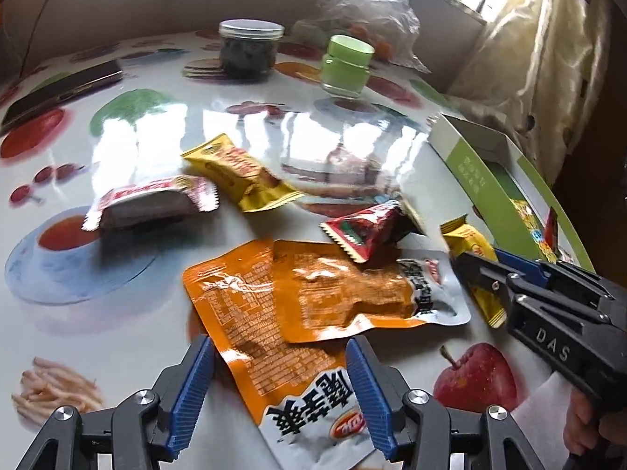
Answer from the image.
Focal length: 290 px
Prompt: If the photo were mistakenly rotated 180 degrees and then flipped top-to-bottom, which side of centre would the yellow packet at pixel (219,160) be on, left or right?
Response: right

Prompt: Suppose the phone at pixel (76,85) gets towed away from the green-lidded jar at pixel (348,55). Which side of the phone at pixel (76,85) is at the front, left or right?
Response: left

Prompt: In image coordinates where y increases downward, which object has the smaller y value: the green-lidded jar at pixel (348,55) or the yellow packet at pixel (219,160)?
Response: the green-lidded jar

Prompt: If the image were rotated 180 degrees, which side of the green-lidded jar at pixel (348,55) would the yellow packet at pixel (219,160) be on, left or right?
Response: right

